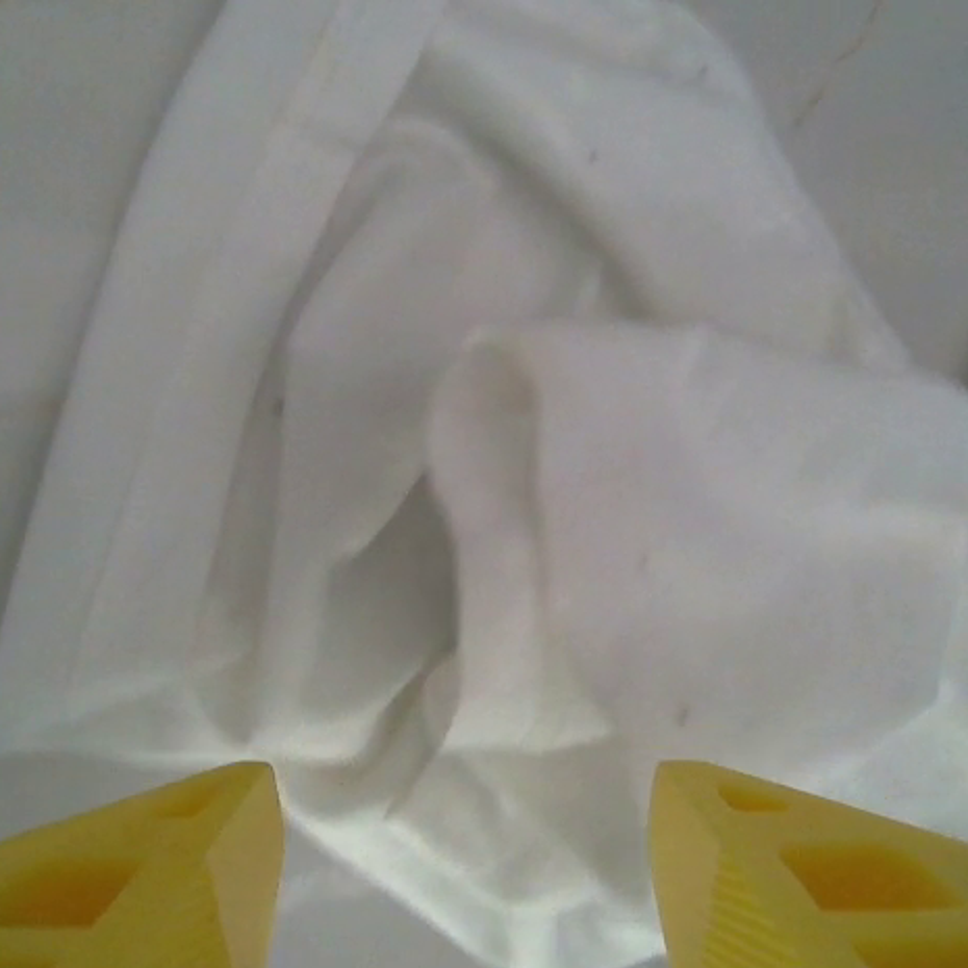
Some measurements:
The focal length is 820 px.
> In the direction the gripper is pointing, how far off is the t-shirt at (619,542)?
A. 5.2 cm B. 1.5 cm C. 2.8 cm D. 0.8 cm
A.
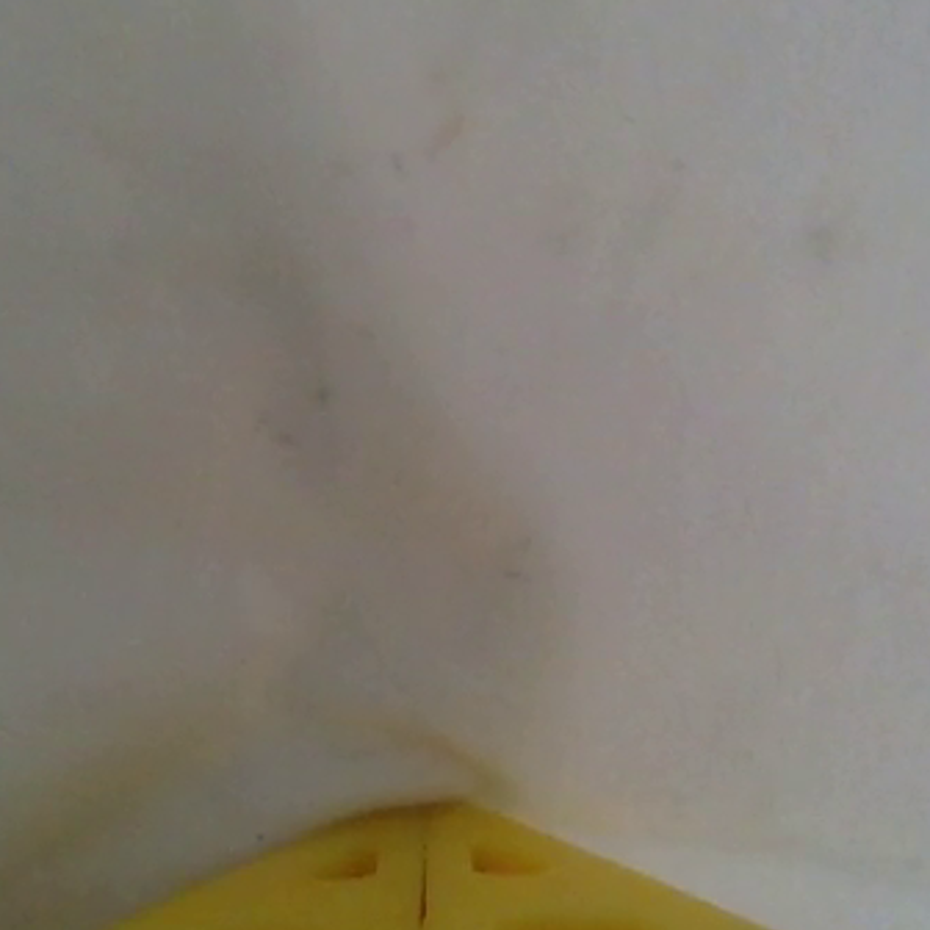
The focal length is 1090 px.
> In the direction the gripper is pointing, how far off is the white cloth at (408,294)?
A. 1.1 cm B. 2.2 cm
A.
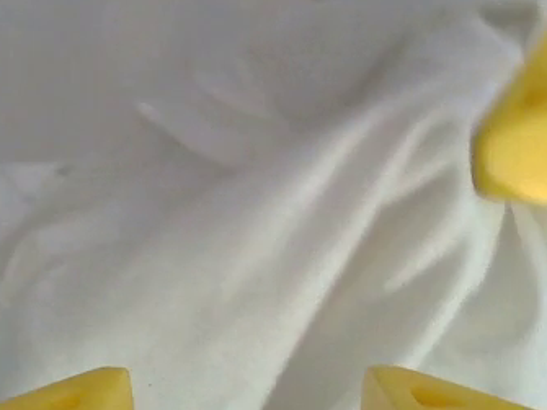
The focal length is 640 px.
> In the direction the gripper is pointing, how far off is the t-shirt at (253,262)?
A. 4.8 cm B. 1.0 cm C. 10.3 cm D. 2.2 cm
A.
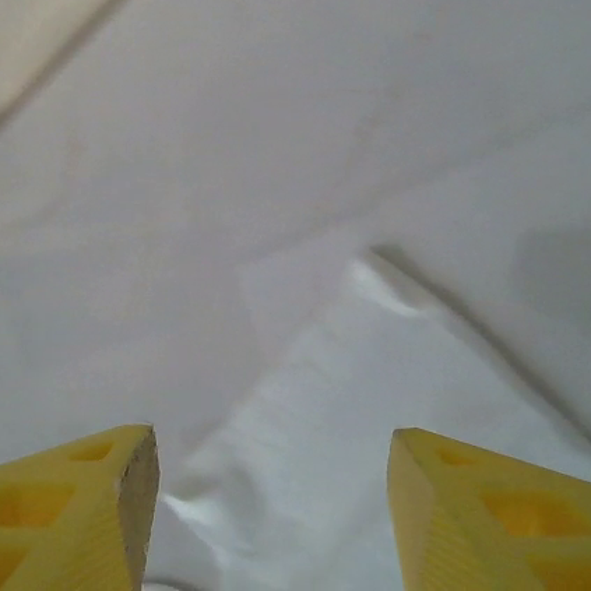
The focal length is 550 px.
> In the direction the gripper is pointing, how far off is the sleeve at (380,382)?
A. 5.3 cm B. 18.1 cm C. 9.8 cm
C.
